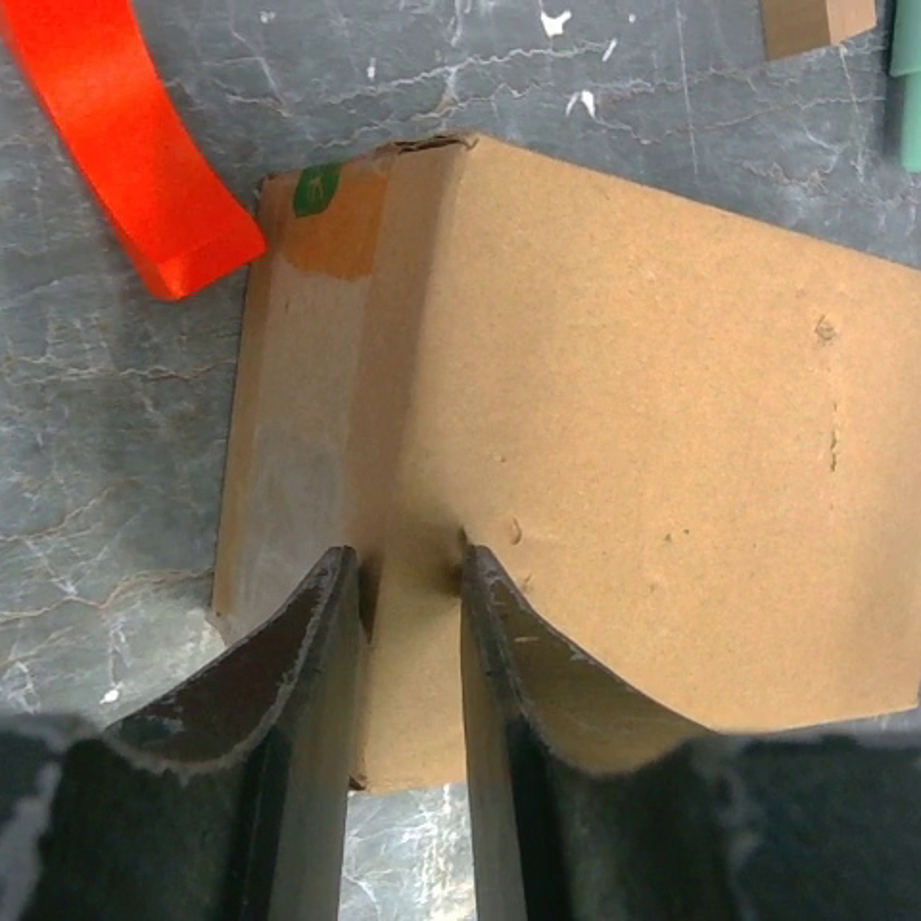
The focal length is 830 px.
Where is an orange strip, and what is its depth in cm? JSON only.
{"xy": [127, 135], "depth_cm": 18.3}
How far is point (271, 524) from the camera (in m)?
0.190
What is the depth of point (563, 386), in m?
0.150
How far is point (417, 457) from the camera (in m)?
0.139
